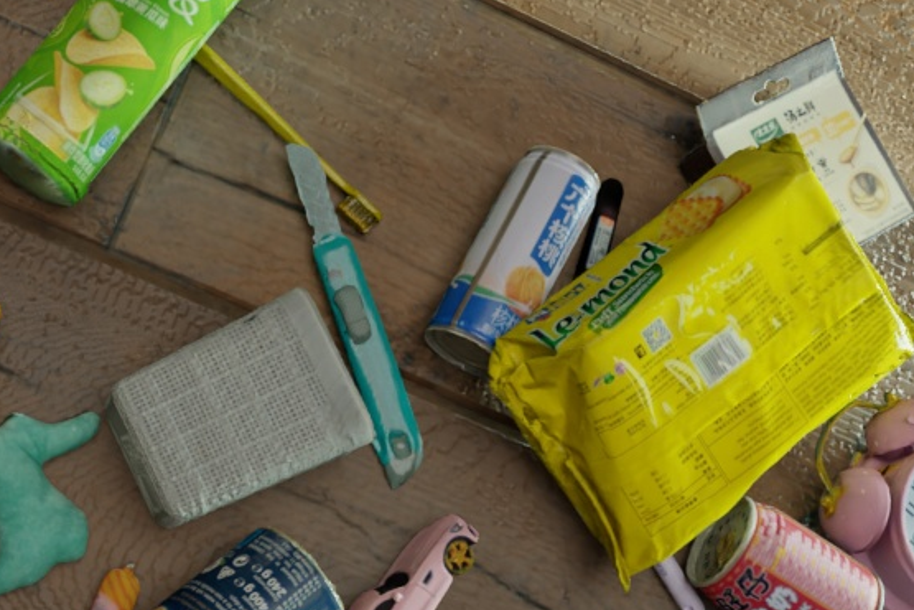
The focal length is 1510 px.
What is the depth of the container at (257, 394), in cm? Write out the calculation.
Edge pixels: (127, 464), (342, 358)
Actual span parallel to the image plane ≈ 12.8 cm
Span in the image = √((342 - 127)² + (464 - 358)²) = 240 px
Distance from the camera = focal length · actual span / span in the image = 1510 · 12.8 / 240 = 80.5 cm
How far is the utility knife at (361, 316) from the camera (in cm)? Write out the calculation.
Edge pixels: (298, 143), (409, 478)
Actual span parallel to the image plane ≈ 20.2 cm
Span in the image = √((409 - 298)² + (478 - 143)²) = 353 px
Distance from the camera = focal length · actual span / span in the image = 1510 · 20.2 / 353 = 86.4 cm
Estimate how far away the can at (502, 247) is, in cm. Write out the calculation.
Edge pixels: (573, 153), (458, 366)
Actual span parallel to the image plane ≈ 14.2 cm
Span in the image = √((573 - 458)² + (366 - 153)²) = 242 px
Distance from the camera = focal length · actual span / span in the image = 1510 · 14.2 / 242 = 88.6 cm
